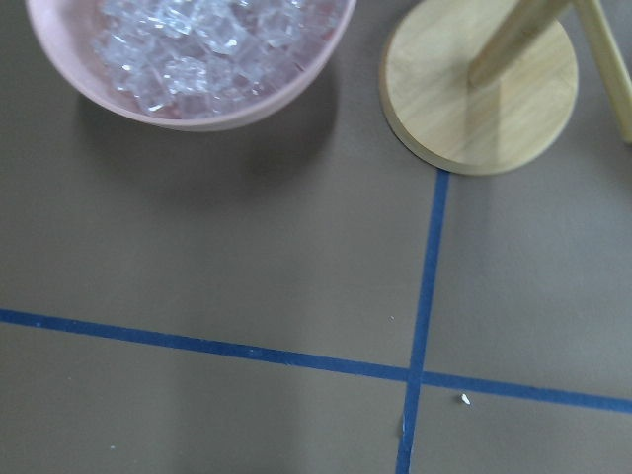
camera to pixel (438, 45) distance pls
A) 350mm
B) 241mm
C) 508mm
A
Along the viewing direction, how far away is pixel (550, 180)?
A) 528mm
B) 354mm
C) 237mm
B
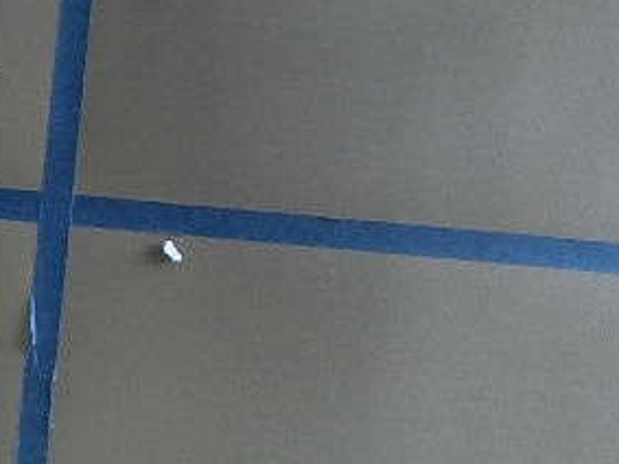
camera to pixel (31, 375) distance pls
A) 654mm
B) 312mm
C) 149mm
D) 71mm
B
Along the viewing direction, how far away is pixel (368, 390)?
A) 162mm
B) 330mm
B
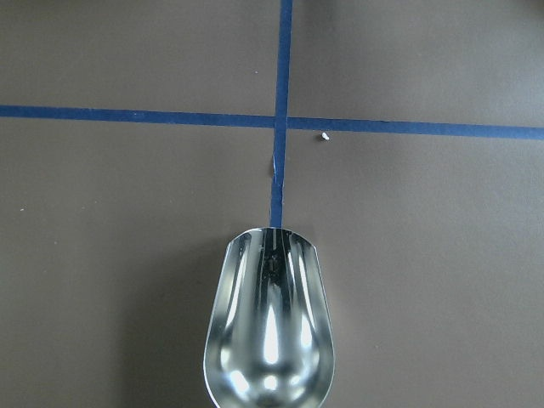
camera to pixel (472, 228) distance pls
A) 612mm
B) 1117mm
C) 335mm
C
Along the viewing direction, how far away is pixel (383, 79)?
A) 107mm
B) 190mm
C) 337mm
D) 597mm
C
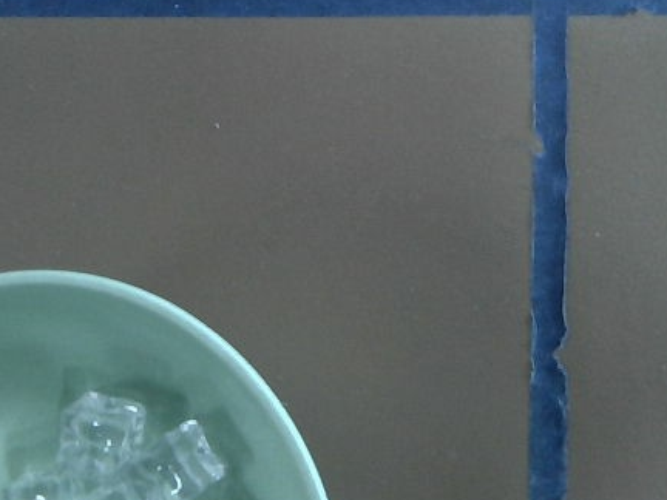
camera to pixel (8, 347) distance pls
A) 480mm
B) 300mm
C) 187mm
D) 117mm
C
Along the viewing direction, how far away is pixel (357, 327)?
A) 210mm
B) 687mm
C) 116mm
D) 380mm
A
